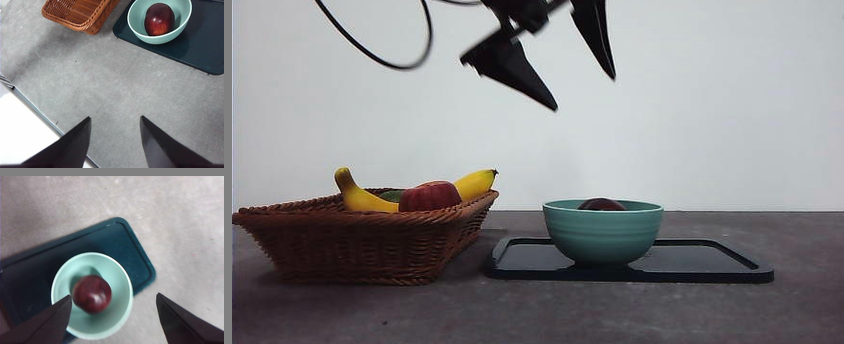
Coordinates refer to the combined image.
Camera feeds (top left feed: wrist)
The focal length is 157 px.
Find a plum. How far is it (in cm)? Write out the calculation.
Pixel: (159, 19)
Opposite edges: (144, 19), (174, 19)
Size in the image = 174 - 144 = 30 px
True size ≈ 5.6 cm
Distance from the camera = focal length × true size / size in the image = 157 × 5.6 / 30 = 29.3 cm
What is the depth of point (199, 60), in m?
0.299
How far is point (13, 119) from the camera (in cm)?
41.0
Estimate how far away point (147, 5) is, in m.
0.347
